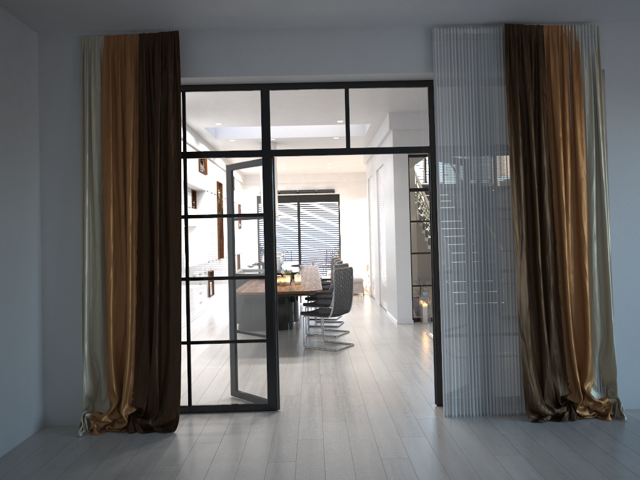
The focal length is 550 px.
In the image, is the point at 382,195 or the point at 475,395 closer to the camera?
the point at 475,395

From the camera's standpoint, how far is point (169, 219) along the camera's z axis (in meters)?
4.20

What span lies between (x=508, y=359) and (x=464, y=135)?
178cm

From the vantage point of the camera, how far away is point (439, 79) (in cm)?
436

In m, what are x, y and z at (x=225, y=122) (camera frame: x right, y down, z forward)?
(-0.78, -0.86, 4.59)

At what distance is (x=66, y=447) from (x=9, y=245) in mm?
1465

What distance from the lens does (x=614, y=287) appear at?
4390mm

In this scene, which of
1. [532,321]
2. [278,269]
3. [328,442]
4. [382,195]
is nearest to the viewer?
[328,442]

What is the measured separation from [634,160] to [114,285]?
419 cm

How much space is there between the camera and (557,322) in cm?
426

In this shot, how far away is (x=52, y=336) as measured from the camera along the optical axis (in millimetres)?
4325

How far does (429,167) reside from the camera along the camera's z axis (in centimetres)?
461

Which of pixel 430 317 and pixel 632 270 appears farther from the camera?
pixel 430 317

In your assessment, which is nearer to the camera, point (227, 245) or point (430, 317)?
point (227, 245)

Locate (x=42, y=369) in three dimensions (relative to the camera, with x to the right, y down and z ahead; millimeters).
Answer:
(-2159, 1121, 4305)

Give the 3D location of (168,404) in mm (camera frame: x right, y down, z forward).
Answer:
(-1119, 1323, 4089)

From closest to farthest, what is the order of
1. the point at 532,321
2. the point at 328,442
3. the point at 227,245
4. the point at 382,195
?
the point at 328,442 → the point at 532,321 → the point at 227,245 → the point at 382,195

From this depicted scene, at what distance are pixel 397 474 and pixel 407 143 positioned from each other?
8.36 feet

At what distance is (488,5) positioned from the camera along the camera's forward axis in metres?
4.03

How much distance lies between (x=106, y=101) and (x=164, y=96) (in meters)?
0.46

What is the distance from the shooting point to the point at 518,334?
4314 mm

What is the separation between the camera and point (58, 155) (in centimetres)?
435

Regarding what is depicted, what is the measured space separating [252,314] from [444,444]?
5.86 feet
